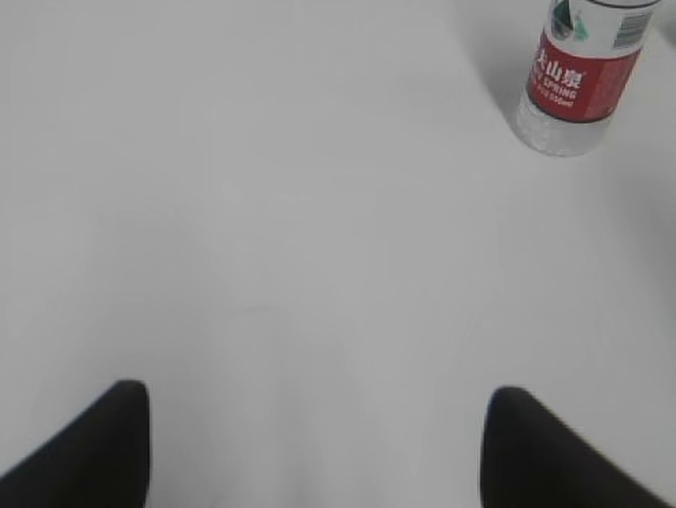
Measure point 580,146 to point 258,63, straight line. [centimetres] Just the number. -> 25.1
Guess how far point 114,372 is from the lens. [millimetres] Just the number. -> 365
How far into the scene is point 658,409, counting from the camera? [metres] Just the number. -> 0.355
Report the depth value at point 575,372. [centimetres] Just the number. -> 36.8
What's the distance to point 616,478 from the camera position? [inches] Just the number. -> 3.6
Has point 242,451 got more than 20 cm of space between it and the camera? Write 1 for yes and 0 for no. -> 1
